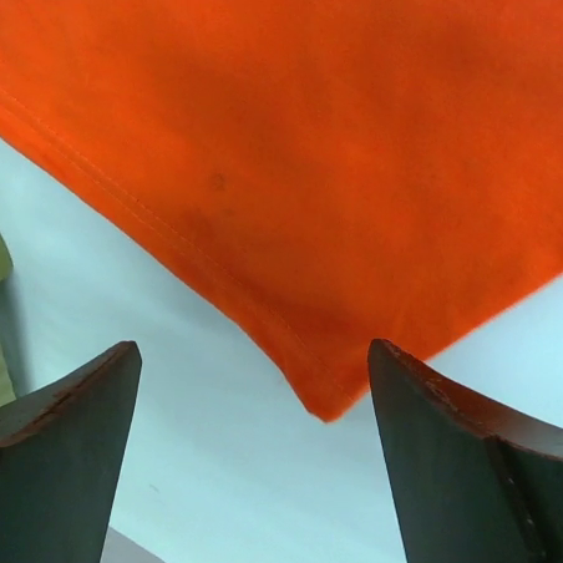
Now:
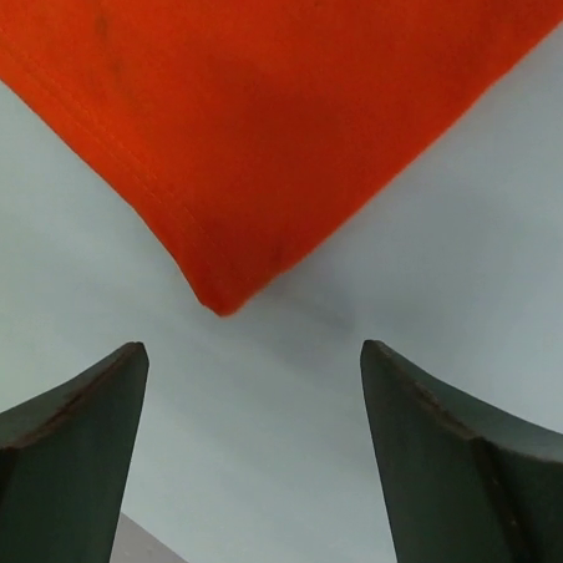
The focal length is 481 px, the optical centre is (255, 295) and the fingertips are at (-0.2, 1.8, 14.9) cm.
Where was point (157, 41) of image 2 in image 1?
[273, 198]
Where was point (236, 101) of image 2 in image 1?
[349, 246]
